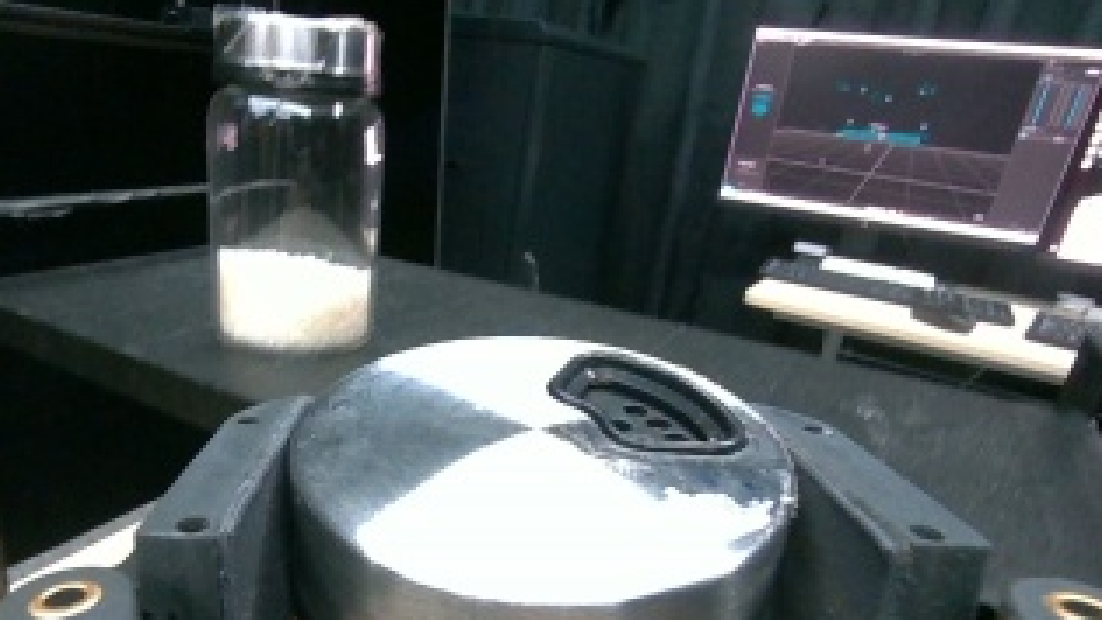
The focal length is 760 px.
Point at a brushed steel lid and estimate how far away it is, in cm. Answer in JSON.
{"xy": [544, 488], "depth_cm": 8.0}
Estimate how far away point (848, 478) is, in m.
0.08
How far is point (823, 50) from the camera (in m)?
1.67
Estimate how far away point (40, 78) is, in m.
1.15
